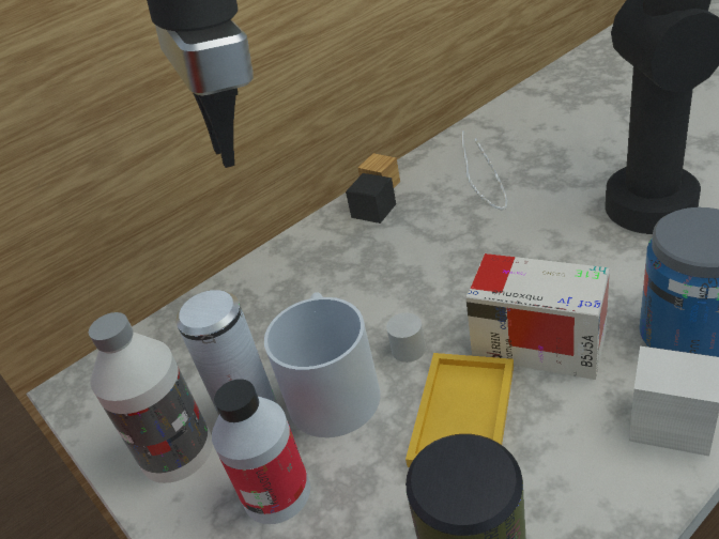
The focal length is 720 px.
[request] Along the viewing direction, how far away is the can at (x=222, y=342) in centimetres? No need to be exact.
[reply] 58cm.
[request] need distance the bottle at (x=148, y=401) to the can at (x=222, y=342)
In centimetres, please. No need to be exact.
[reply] 7cm.
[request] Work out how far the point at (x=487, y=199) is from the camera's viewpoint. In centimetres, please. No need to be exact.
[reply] 87cm.
